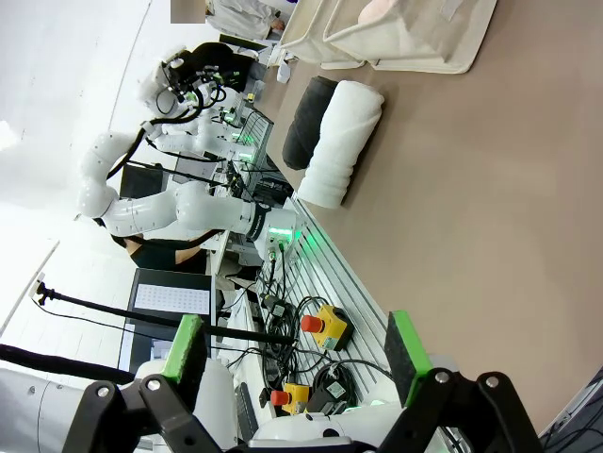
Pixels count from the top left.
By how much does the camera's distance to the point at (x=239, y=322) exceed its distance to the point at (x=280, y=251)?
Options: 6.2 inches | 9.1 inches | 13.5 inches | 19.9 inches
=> 9.1 inches
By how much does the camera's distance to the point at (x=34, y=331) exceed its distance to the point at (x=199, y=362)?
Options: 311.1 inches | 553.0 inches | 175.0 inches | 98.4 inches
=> 98.4 inches
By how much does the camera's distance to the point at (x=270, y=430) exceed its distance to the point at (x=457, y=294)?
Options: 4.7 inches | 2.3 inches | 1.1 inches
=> 2.3 inches
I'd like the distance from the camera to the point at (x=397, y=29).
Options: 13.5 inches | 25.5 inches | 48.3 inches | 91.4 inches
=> 13.5 inches
